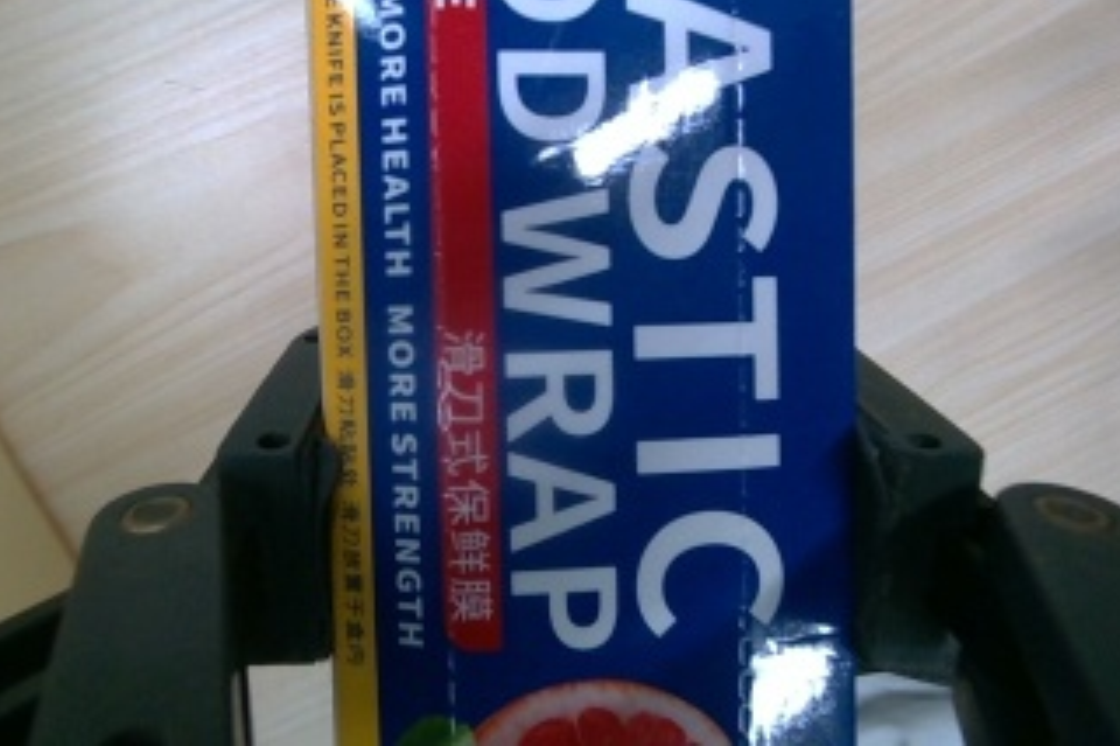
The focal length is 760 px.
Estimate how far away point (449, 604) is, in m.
0.077
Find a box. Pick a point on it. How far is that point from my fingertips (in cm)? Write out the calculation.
Where the fingertips would meet: pixel (551, 376), depth ≈ 11.4 cm
Box: pixel (582, 61), depth ≈ 7.7 cm
Ahead = object depth - fingertip depth = 7.7 - 11.4 = -3.7 cm
Right of the fingertips ≈ 0.0 cm
Down from the fingertips ≈ -3.4 cm
Straight-line distance = sqrt(ahead^2 + right^2 + down^2) = sqrt((-3.7)^2 + 0.0^2 + (-3.4)^2) = 5.0 cm
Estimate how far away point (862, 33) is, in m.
0.246
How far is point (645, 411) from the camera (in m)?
0.078
